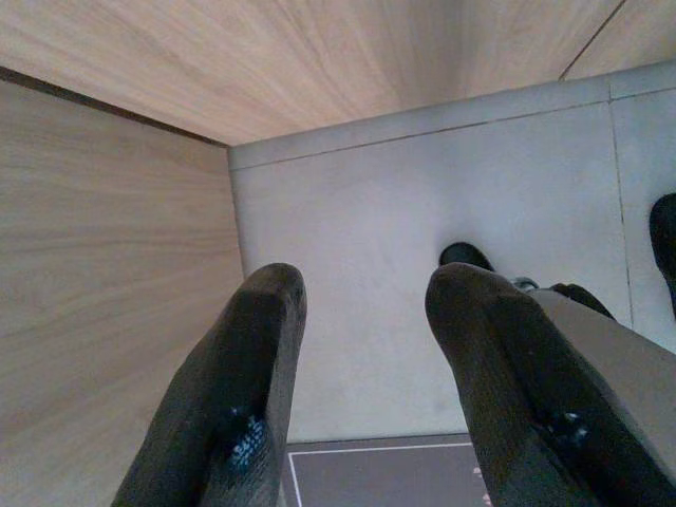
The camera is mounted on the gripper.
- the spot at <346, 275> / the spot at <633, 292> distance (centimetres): 42.4
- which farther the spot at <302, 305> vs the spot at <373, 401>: spot at <373, 401>
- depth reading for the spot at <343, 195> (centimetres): 69.5
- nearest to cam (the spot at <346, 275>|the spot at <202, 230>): spot at <202, 230>
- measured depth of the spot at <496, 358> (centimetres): 6.7
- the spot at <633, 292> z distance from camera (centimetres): 61.7
